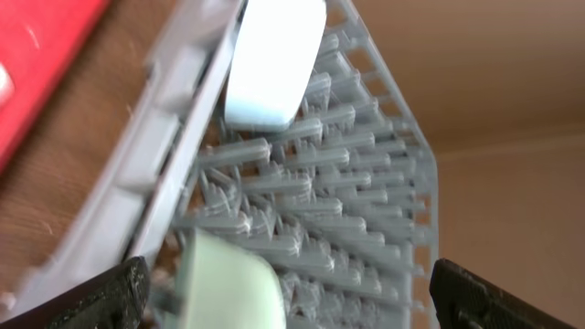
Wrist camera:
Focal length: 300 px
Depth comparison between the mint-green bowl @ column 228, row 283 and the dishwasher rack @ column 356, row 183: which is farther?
dishwasher rack
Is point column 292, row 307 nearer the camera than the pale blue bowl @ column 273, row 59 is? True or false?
false
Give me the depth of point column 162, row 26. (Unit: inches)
10
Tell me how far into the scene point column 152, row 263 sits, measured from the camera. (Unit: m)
0.12
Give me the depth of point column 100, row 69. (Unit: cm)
21
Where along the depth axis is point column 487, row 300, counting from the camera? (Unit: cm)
7
